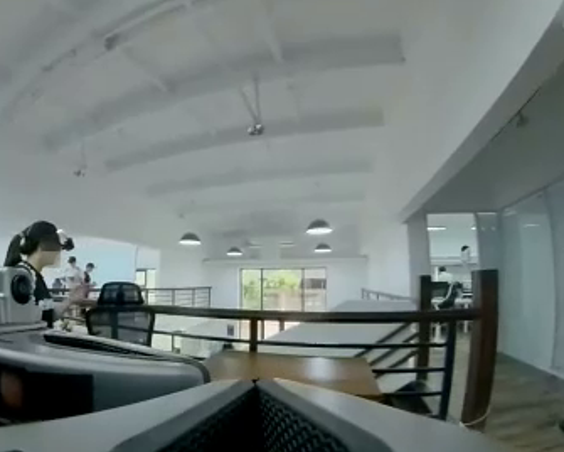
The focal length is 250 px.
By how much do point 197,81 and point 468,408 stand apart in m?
4.288

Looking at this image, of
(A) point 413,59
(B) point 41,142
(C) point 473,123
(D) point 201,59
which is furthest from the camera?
(B) point 41,142

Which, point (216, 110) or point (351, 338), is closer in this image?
point (351, 338)

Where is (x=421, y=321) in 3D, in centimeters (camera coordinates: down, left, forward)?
(63.2, -97.9, 158.8)

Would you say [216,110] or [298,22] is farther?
[216,110]

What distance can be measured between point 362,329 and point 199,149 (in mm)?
4003

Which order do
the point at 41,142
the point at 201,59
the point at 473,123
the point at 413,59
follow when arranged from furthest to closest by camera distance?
1. the point at 41,142
2. the point at 201,59
3. the point at 413,59
4. the point at 473,123

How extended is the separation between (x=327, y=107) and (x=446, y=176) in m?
2.189

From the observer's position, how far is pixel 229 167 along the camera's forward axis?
207.53 inches

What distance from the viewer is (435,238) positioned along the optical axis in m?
4.249

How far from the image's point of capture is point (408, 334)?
283.1 cm

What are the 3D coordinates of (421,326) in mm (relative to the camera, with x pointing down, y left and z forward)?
(1158, -1704, 2746)

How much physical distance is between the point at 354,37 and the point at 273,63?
936mm

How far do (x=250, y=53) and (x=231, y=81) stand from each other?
410 millimetres

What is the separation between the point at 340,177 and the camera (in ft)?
18.118

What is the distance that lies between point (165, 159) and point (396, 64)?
4.213m

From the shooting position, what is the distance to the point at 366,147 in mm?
4665

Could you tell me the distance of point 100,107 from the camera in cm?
309.6

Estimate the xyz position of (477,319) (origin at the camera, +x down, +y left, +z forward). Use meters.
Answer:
(0.610, -1.383, 1.497)

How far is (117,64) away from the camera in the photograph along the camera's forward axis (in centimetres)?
245.5

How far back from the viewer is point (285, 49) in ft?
8.567

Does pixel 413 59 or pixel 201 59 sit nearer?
pixel 413 59

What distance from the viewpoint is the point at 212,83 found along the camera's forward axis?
2.925m
